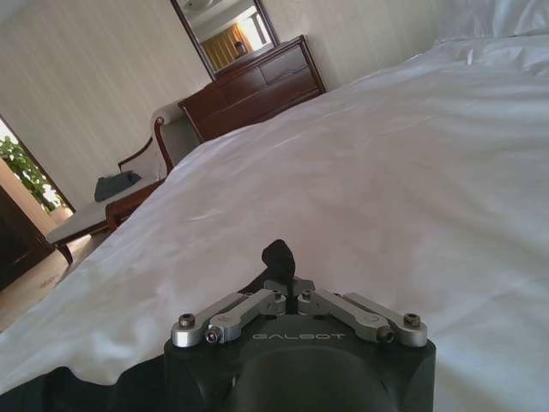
Question: As seen in the photo, which lies farther from the camera: the spot at (66, 269) or the spot at (375, 208)?
[A] the spot at (375, 208) [B] the spot at (66, 269)
Answer: B

Question: Now find how far the spot at (121, 83) is from the spot at (375, 208).
[A] 94 cm [B] 353 cm [C] 683 cm [D] 182 cm
Answer: B

Question: How far does the spot at (121, 83) lie from the point of view of this shot?
[A] 1189 cm [B] 2266 cm [C] 624 cm [D] 327 cm
Answer: D

Question: Estimate how far the spot at (66, 269) lies from the spot at (315, 239) in the physical scene.
[A] 860 cm [B] 557 cm [C] 361 cm
Answer: C

Question: Is the spot at (117, 157) farther from the camera than the spot at (496, 106), or is it the other way around?
[A] the spot at (496, 106) [B] the spot at (117, 157)
Answer: B

Question: Depth to the spot at (89, 318), please.
[A] 43 cm [B] 27 cm
Answer: A

Question: Depth reading at the spot at (315, 239)?
[A] 61 cm [B] 22 cm [C] 36 cm [D] 102 cm
Answer: C

